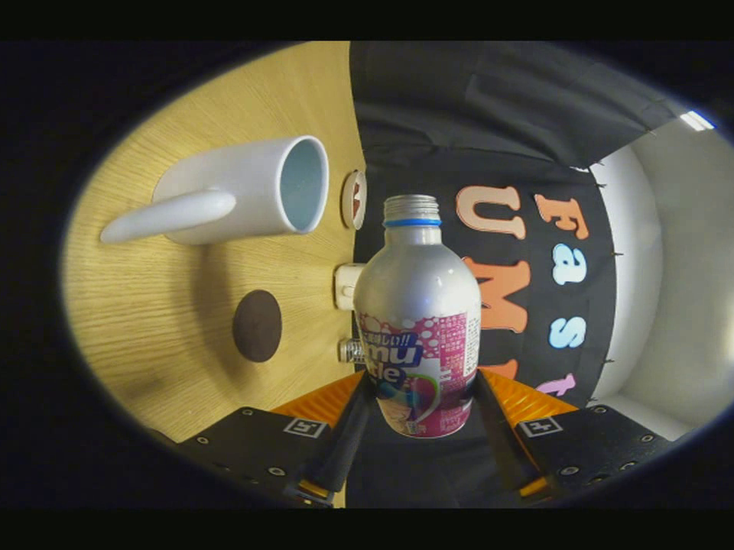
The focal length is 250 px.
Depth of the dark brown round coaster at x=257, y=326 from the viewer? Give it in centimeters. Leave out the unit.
28.2
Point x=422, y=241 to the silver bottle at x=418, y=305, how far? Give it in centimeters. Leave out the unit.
3.4
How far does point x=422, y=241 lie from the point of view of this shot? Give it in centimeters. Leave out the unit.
10.9
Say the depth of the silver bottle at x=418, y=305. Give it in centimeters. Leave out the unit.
9.9
